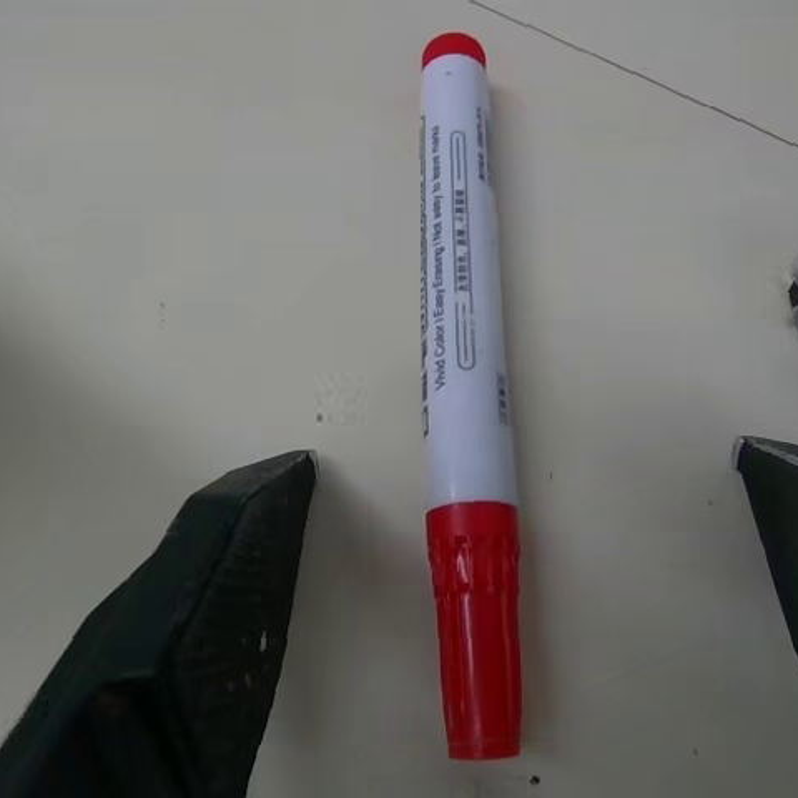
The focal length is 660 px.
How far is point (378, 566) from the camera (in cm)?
10.0
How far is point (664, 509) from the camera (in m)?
0.10
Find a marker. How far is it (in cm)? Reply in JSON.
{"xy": [471, 516], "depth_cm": 9.4}
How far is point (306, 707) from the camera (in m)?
0.09
